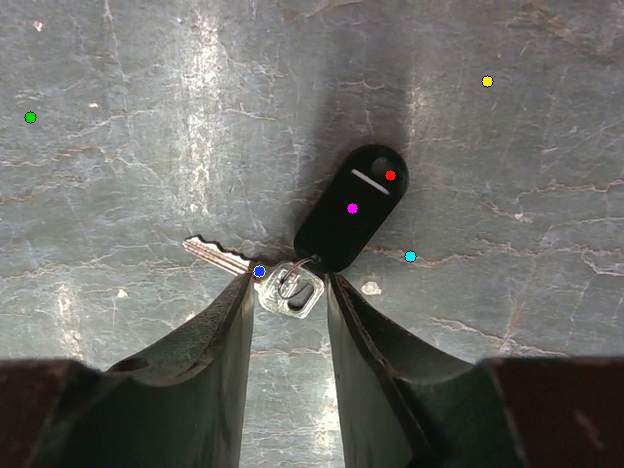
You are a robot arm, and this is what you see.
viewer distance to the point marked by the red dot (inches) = 5.3
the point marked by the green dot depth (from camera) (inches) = 5.3
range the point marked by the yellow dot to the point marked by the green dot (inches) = 5.7
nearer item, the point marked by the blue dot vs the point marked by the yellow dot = point marked by the yellow dot
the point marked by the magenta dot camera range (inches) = 5.5
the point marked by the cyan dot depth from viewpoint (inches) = 5.8
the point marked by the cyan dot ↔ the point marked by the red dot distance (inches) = 1.2
